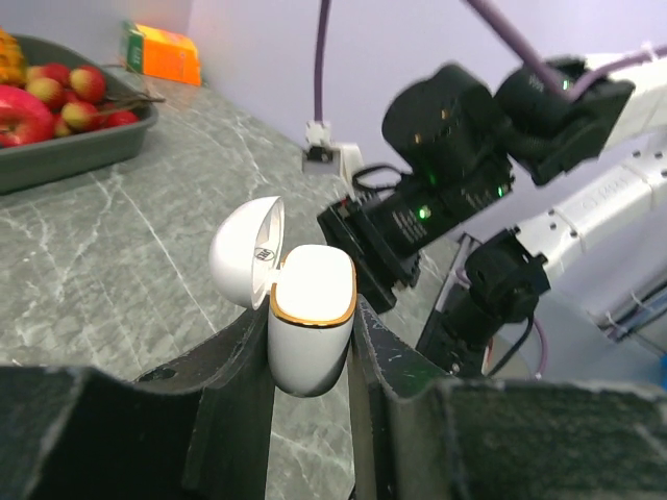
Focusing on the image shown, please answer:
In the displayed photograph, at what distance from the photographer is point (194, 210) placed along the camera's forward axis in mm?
526

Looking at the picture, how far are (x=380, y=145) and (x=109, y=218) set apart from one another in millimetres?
495

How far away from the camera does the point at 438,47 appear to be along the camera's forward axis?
2.188 feet

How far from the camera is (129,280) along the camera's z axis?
40.6 cm

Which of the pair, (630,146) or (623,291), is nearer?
(630,146)

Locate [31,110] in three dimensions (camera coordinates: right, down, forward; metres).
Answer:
(-0.327, -0.154, 0.440)

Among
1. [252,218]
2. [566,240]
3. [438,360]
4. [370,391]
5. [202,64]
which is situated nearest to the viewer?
[370,391]

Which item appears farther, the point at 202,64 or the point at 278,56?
the point at 202,64

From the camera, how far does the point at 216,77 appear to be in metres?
0.87

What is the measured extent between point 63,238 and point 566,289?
0.78 meters

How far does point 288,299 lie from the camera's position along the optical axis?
0.346 ft

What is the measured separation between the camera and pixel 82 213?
45.0 cm

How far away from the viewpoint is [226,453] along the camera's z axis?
0.220 feet

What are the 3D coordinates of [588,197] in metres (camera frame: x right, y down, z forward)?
(0.274, -0.059, 0.433)

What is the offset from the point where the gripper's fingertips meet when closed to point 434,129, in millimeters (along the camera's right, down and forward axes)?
(69, -94, 104)

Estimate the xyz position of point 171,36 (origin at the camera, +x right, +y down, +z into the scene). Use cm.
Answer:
(-31.4, -42.2, 79.1)

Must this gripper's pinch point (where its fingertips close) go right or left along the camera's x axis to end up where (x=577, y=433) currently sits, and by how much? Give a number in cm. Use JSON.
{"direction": "right", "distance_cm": 2.5}

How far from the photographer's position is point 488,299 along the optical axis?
0.46 meters

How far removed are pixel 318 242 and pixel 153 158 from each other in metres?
0.26

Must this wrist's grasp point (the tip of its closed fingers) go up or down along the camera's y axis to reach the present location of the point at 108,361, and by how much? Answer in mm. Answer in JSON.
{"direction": "down", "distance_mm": 73}

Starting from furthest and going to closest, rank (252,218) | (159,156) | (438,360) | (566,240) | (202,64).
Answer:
1. (202,64)
2. (159,156)
3. (438,360)
4. (566,240)
5. (252,218)

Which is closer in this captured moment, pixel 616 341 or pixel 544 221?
pixel 544 221

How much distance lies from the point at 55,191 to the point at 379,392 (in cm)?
51.6

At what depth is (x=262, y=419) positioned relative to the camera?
9.9 cm

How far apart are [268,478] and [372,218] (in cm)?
22.3

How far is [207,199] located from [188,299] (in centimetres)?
18.5

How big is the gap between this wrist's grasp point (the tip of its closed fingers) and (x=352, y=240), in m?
0.18
